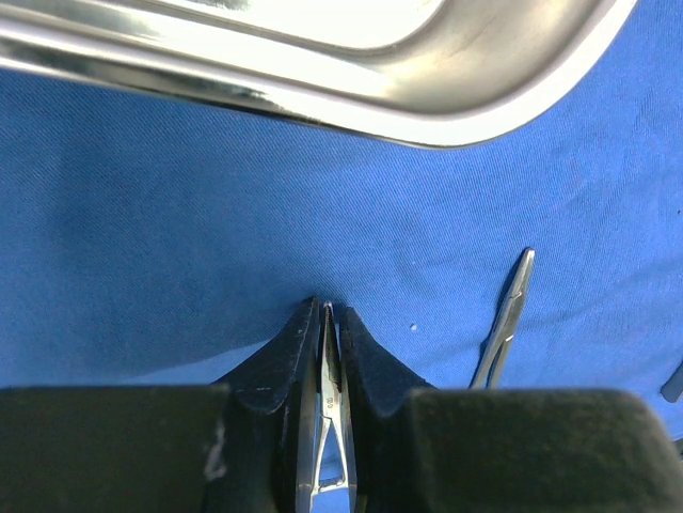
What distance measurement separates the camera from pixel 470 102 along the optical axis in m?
0.07

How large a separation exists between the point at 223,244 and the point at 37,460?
90mm

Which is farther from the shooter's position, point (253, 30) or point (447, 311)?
point (447, 311)

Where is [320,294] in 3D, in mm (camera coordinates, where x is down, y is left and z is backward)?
(12, 4, -138)

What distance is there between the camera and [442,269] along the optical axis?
0.15 metres

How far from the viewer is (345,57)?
0.304 ft

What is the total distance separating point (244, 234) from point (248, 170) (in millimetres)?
19

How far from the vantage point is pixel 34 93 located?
8.6cm

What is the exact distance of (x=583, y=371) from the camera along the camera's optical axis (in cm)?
21.3

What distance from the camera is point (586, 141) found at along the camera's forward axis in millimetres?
130

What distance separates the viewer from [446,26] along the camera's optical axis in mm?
94

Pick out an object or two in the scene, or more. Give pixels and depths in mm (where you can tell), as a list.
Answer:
- ring-handled forceps [326,390]
- tray [427,107]: 67 mm

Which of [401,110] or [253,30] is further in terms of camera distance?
[253,30]

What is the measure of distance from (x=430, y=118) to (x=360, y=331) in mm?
62

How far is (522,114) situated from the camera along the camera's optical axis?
0.07 meters

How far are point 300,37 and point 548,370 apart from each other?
18.9 cm

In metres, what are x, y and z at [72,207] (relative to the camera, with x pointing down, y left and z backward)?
(-0.012, 0.064, -0.101)
